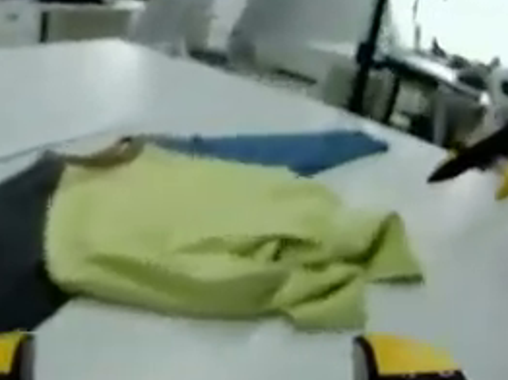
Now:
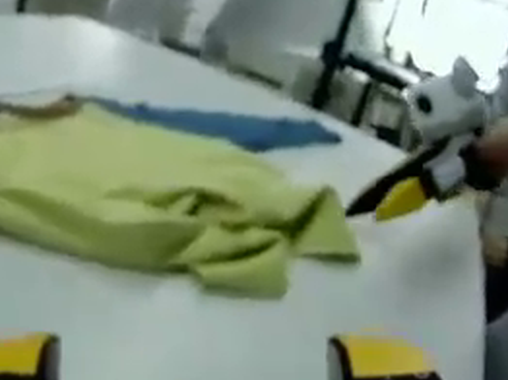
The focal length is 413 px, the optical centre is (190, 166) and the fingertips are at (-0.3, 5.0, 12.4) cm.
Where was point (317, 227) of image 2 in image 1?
[384, 253]
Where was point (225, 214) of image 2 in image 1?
[305, 254]
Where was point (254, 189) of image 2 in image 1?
[326, 224]
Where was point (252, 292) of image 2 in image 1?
[338, 326]
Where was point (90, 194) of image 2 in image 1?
[166, 245]
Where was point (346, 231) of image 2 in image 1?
[411, 254]
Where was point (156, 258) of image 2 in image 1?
[249, 306]
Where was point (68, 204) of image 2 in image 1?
[155, 263]
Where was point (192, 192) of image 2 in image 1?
[275, 238]
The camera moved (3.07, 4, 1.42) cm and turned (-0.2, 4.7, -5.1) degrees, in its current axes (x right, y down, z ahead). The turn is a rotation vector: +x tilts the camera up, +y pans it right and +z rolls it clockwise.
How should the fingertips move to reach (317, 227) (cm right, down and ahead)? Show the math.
Match in image 1: (384, 253)
Lens distortion: too large to triangulate
Estimated depth ≈ 34.0 cm
Right of the camera ≈ 10.9 cm
Down from the camera ≈ 5.3 cm
Offset = (right, down, depth) - fingertips = (10.9, 5.3, 34.0) - (-0.3, 5.0, 12.4) = (11.2, 0.3, 21.6) cm
Is that point where the fingertips would close? no
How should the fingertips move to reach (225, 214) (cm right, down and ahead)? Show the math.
Match in image 1: (305, 254)
Lens distortion: too large to triangulate
Estimated depth ≈ 30.1 cm
Right of the camera = (x - centre x) × depth / focal length = (225 - 190) × 30.1 / 413 = 2.6 cm
Down from the camera = (y - centre y) × depth / focal length = (214 - 166) × 30.1 / 413 = 3.5 cm
Offset = (right, down, depth) - fingertips = (2.6, 3.5, 30.1) - (-0.3, 5.0, 12.4) = (2.9, -1.5, 17.7) cm
Is that point where the fingertips would close? no
